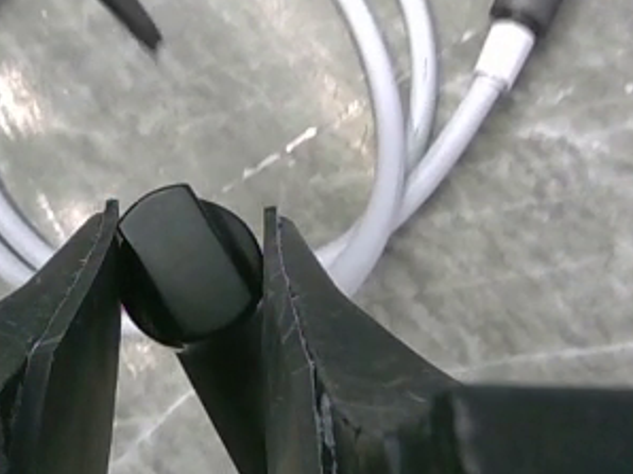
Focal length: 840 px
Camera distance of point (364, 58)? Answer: 45.1 centimeters
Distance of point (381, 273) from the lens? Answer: 43.8 centimeters
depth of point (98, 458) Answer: 11.3 centimeters
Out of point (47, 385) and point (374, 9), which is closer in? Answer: Point (47, 385)
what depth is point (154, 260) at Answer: 13.2 centimeters
